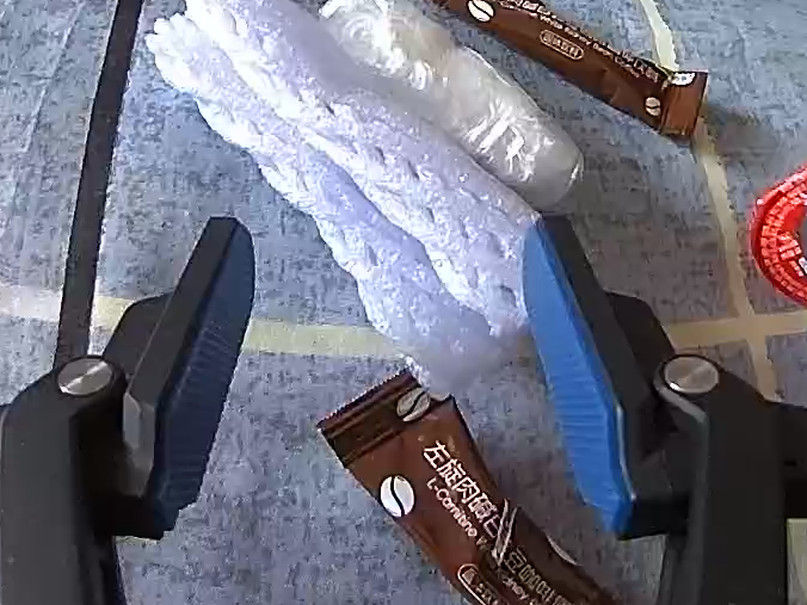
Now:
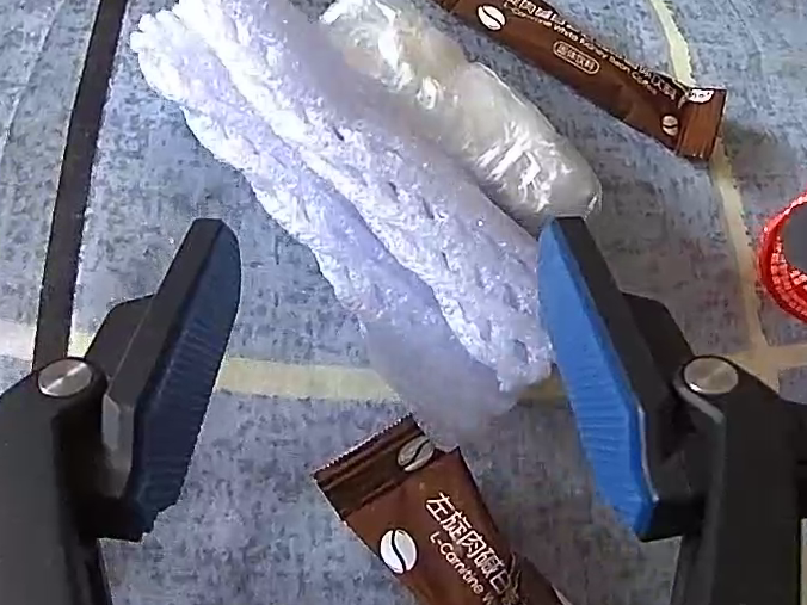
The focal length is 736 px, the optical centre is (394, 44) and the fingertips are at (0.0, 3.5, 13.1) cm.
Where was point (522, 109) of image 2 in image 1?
[507, 88]
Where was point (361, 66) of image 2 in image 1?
[356, 52]
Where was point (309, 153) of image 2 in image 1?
[305, 128]
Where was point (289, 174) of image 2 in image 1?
[289, 149]
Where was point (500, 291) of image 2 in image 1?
[484, 239]
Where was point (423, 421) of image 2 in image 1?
[419, 373]
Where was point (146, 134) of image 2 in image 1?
[162, 119]
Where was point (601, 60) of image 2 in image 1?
[585, 46]
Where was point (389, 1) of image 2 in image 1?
out of view
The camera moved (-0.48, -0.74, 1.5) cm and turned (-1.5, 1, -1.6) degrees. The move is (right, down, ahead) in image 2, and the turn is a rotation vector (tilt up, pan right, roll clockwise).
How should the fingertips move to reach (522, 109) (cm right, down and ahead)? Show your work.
Same point in image 1: (507, 88)
Lens distortion: small
With the camera's turn undone = (507, 88) rotated by (1.5, -1, 1.6) degrees = (493, 72)
Shift in y = 72 - 109 = -37 px
Pixels from centre = 72 - 44 = 28 px
Depth = (focal length · move down - pixels from centre · move ahead) / shift = (736 · (-0.74) - 28 · 1.5) / (-37) = (-544.64 - 42) / (-37) = -586.64 / (-37) = 15.9 cm
Right of the camera = (x - centre x) · depth / focal length = (522 - 394) · 15.9 / 736 = 2.8 cm
Down from the camera = (y - centre y) · depth / focal length = (109 - 44) · 15.9 / 736 = 1.4 cm
From the fingertips = (right, down, depth) - fingertips = (2.8, 1.4, 15.9) - (0.0, 3.5, 13.1) = (2.8, -2.1, 2.8) cm
Is that point where the fingertips would close? no
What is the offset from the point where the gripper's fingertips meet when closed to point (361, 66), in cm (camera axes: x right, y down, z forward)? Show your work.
Same point in image 1: (356, 52)
Lens distortion: small
With the camera's turn undone = (356, 52) rotated by (1.5, -1, 1.6) degrees = (343, 31)
Shift in y = 31 - 66 = -35 px
Pixels from centre = 31 - 44 = -13 px
Depth = (focal length · move down - pixels from centre · move ahead) / shift = (736 · (-0.74) - (-13) · 1.5) / (-35) = (-544.64 - (-19.5)) / (-35) = -525.14 / (-35) = 15.0 cm
Right of the camera = (x - centre x) · depth / focal length = (361 - 394) · 15.0 / 736 = -0.7 cm
Down from the camera = (y - centre y) · depth / focal length = (66 - 44) · 15.0 / 736 = 0.4 cm
From the fingertips = (right, down, depth) - fingertips = (-0.7, 0.4, 15.0) - (0.0, 3.5, 13.1) = (-0.7, -3.1, 1.9) cm
Is that point where the fingertips would close? no
